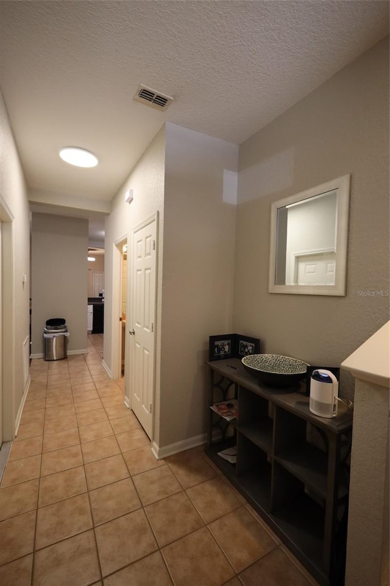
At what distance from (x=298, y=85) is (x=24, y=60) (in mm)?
1704

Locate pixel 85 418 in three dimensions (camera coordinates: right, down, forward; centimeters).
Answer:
(-118, 135, 268)

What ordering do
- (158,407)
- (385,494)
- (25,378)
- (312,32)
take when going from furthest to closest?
(25,378) → (158,407) → (312,32) → (385,494)

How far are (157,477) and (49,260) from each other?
4.41 meters

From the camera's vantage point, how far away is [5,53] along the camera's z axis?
4.72 ft

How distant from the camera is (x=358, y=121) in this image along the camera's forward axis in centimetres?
141

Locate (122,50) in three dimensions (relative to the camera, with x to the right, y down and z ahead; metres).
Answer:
(-0.41, -1.37, 1.40)

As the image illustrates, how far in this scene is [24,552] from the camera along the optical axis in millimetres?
1311

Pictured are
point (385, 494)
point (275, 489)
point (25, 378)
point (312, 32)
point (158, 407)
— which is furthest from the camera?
point (25, 378)

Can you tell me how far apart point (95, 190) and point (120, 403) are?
115 inches

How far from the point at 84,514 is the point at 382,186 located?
2.56m

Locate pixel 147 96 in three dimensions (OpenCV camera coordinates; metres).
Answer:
(-0.33, -1.38, 1.74)

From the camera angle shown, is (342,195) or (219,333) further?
(219,333)

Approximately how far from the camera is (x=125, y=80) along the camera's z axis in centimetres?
161

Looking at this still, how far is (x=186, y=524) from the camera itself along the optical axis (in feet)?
4.90

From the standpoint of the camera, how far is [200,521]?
4.97ft

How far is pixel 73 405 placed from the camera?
2947 millimetres

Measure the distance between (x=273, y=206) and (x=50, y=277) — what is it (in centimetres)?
454

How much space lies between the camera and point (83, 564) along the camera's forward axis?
4.14 feet

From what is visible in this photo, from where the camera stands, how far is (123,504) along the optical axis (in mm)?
1620

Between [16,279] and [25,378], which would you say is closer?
[16,279]

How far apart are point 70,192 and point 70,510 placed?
373 centimetres

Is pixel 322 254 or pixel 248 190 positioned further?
pixel 248 190
